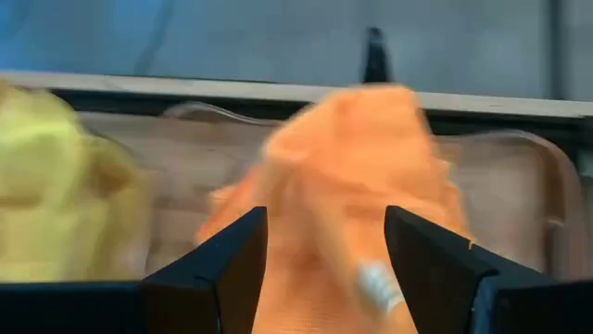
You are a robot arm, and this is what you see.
Q1. Is the yellow towel located at (75, 203) located at the right of the gripper, in this picture? True or false?
A1. False.

Q2. Check the distance from my fingertips to the orange fluffy towel located at (350, 162). In cm, please. Just the number.
A2. 11.3

Q3. In gripper-forward terms, how far away is the yellow towel located at (75, 203) from the tips? In cm, please. Just the number.
A3. 10.6

